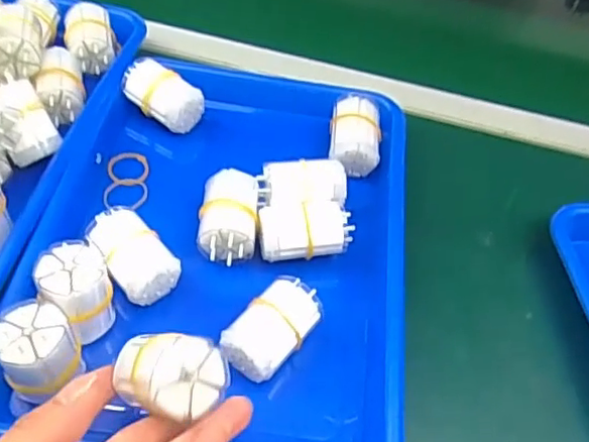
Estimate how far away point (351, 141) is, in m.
0.479
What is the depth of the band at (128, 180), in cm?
48.0
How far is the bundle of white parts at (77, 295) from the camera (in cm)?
37.4
